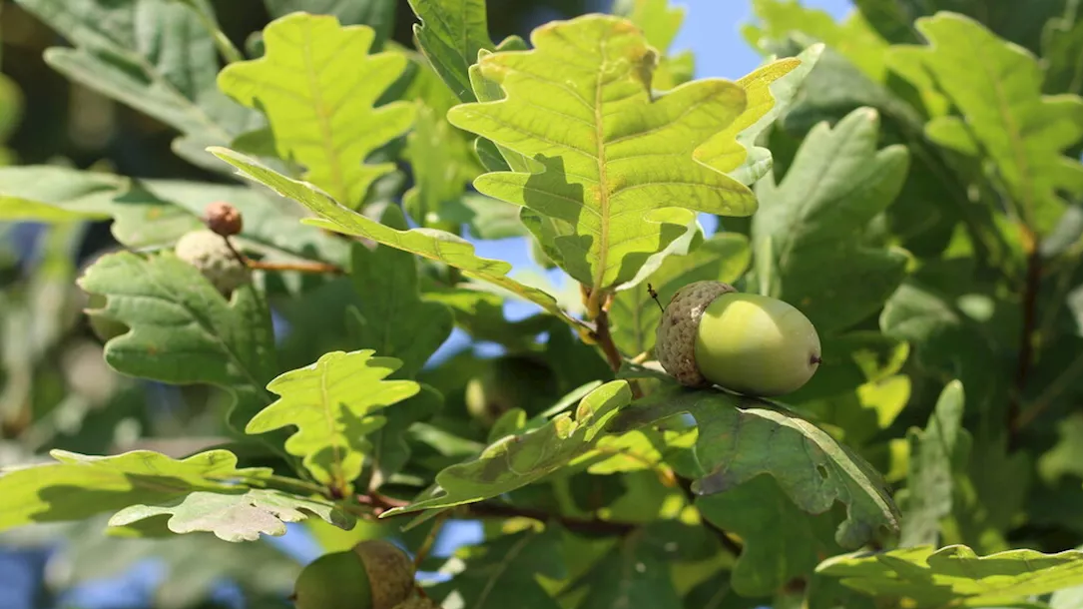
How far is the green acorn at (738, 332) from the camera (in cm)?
53.6
